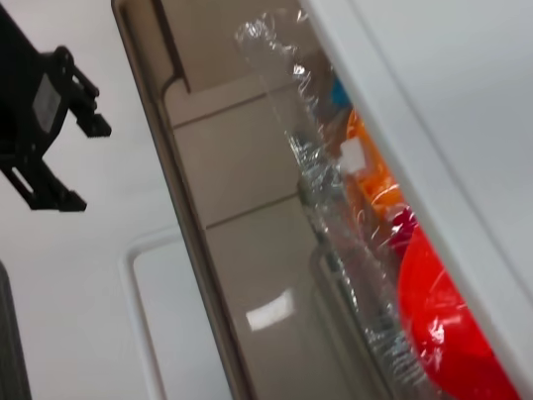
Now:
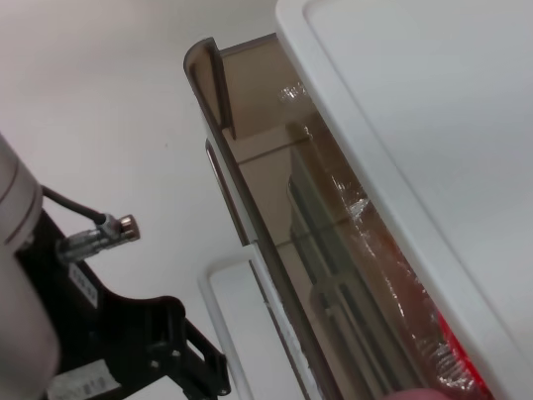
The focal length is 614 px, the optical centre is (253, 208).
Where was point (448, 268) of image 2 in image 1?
[468, 231]
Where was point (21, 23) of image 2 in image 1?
out of view
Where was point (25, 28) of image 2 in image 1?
out of view
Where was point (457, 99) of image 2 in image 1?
[488, 21]
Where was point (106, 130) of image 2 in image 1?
[100, 73]
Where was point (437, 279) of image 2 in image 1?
[453, 244]
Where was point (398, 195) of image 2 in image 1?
[409, 139]
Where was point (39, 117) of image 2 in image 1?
hidden
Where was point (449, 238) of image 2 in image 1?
[471, 193]
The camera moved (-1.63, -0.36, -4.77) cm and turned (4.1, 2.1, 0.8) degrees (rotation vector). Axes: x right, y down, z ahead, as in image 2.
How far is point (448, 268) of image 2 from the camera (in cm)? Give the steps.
In image 1: (468, 231)
Lens distortion: small
With the camera's turn undone = (468, 231) rotated by (-4.1, -2.1, -0.8) degrees = (445, 272)
Shift in y = 272 - 268 = 4 px, too small to triangulate
Depth ~ 24.7 cm
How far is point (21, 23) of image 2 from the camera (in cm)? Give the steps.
In image 1: out of view, so can't triangulate
Depth ~ 69.4 cm
